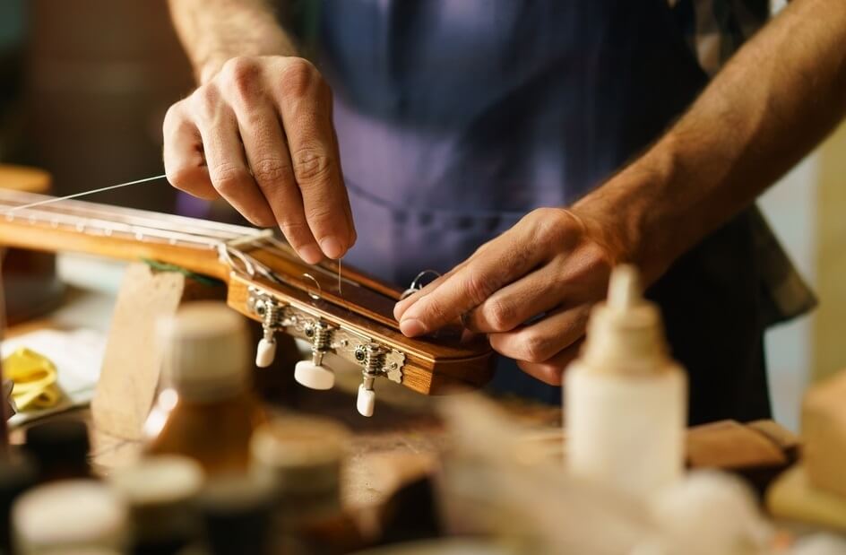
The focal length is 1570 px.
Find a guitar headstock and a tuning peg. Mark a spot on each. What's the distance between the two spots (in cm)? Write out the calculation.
Guitar headstock: at (352, 329), depth ≈ 87.4 cm
Tuning peg: at (267, 329), depth ≈ 91.1 cm
Gap across the image ≈ 5.1 cm
Depth gap = 91.1 − 87.4 = 3.7 cm
Straight-line distance = √(gap across the image² + depth gap²) = √(5.1² + 3.7²) = 6.3 cm
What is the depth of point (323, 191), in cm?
87.3
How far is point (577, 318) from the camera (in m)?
0.887
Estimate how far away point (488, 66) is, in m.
1.100
